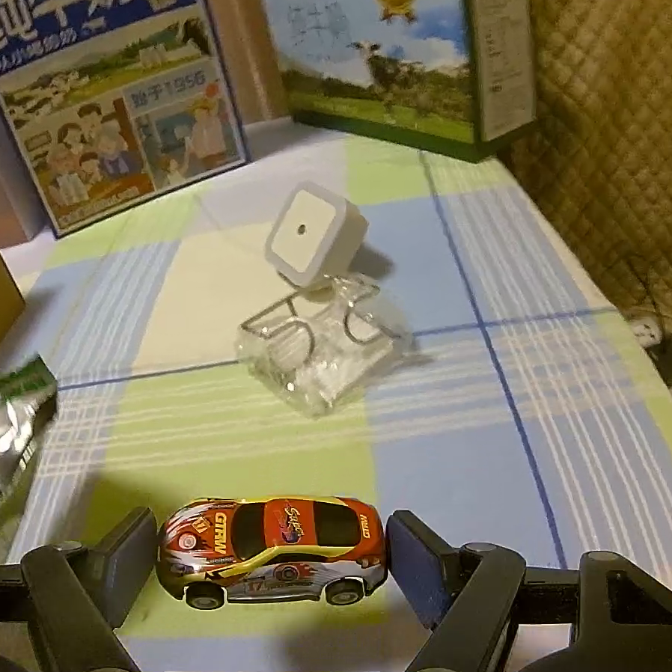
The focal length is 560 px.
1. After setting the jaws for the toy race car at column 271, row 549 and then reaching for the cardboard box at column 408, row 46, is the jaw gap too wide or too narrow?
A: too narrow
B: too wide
A
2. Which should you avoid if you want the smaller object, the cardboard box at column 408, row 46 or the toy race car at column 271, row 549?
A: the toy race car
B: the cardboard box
B
